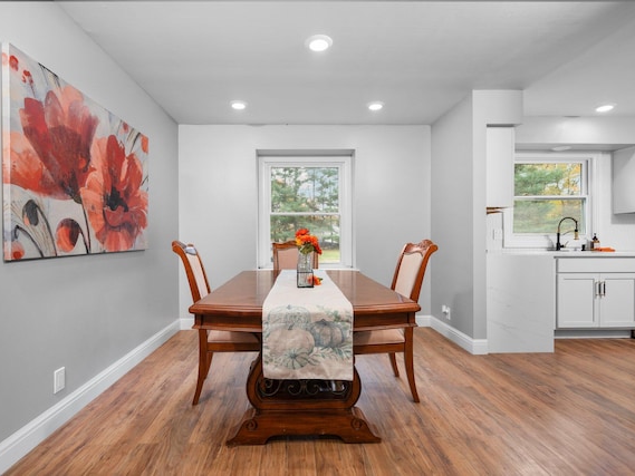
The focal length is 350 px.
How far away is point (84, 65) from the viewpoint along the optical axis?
79.8 inches

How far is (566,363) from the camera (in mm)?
2880

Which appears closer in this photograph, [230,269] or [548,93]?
[548,93]

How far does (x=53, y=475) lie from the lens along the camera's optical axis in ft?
4.75

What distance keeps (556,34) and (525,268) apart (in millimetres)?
1801

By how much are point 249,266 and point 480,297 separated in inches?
93.0

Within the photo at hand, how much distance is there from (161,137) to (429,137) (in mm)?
2901

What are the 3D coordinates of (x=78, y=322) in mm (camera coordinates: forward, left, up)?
(1986, 1391, -493)

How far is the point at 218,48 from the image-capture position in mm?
2258

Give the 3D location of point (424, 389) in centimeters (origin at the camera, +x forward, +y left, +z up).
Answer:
(233, -70, -100)

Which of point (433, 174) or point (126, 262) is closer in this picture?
point (126, 262)

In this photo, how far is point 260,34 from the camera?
2108mm

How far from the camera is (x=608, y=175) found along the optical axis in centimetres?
417

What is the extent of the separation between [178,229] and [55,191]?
2.17 metres

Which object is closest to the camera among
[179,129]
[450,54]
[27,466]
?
[27,466]

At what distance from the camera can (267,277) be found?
2.69 metres

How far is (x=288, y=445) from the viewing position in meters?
1.69

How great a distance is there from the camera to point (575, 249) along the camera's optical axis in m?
4.07

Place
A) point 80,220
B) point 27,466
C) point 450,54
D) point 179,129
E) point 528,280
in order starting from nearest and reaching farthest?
point 27,466 → point 80,220 → point 450,54 → point 528,280 → point 179,129

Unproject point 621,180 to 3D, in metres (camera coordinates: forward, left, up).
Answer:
(4.04, -3.40, 0.65)

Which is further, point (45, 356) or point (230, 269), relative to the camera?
point (230, 269)

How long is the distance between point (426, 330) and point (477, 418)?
1.91 meters

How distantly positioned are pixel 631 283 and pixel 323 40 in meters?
3.82
